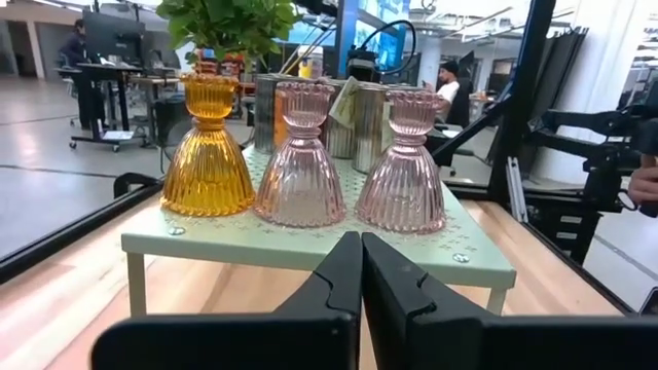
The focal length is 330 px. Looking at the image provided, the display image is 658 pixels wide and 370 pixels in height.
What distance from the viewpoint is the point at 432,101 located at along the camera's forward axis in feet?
0.787

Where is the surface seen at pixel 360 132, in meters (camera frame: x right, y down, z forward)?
(0.034, -0.067, 0.403)

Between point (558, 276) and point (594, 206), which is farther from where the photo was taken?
point (594, 206)

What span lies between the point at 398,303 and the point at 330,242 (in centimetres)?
15.5

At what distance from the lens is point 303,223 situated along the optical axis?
0.234m

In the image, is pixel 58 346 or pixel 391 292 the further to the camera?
pixel 58 346

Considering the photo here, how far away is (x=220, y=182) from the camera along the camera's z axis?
0.234m

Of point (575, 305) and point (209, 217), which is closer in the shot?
point (209, 217)

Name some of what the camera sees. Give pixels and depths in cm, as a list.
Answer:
- amber holder (208, 149): 23.1 cm

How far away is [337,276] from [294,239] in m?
0.147

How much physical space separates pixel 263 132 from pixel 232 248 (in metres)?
0.239

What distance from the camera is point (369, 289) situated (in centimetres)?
8.7

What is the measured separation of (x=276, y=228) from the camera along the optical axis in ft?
0.752

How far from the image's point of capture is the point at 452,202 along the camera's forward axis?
305mm

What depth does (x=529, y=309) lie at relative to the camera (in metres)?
0.410

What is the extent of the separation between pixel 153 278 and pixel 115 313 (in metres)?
0.062

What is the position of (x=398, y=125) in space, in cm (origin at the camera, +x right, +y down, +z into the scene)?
(4.9, -4.5, 24.5)

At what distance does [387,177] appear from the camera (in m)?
0.245
